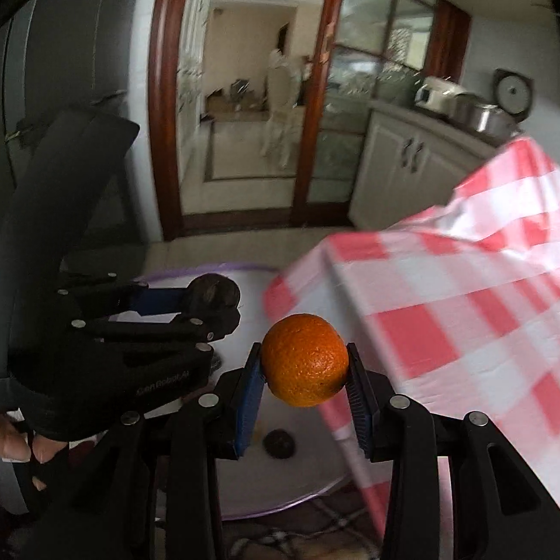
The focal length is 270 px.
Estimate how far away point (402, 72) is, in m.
1.07
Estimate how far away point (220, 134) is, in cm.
307.4
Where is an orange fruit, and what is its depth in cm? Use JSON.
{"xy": [303, 353], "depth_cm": 9.6}
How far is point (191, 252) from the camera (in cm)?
126.0
